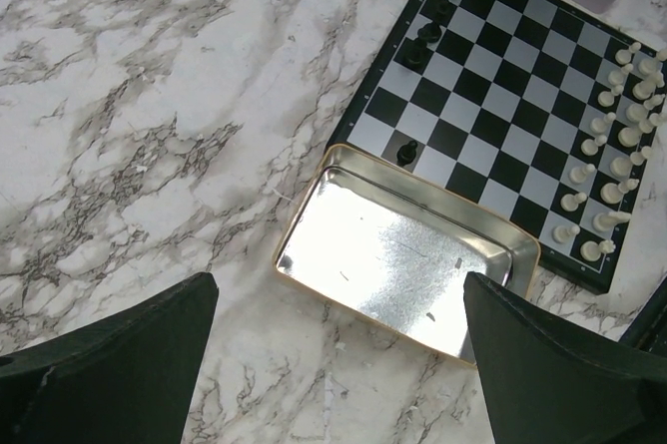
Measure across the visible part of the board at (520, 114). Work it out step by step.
Physical span: about 24.7 cm
Edge pixels: (387, 39), (609, 164)
Span in the image = sqrt((609 - 387)^2 + (164 - 39)^2) = 255 px
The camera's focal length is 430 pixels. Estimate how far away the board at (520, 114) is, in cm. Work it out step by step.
Distance from the camera = focal length * physical span / span in the image = 430 * 24.7 / 255 = 41.7 cm
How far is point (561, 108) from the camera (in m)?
0.42
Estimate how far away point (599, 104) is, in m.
0.43
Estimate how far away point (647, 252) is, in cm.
42.0
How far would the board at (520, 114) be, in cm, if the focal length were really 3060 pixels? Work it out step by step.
Distance from the camera = focal length * physical span / span in the image = 3060 * 24.7 / 255 = 296.4 cm
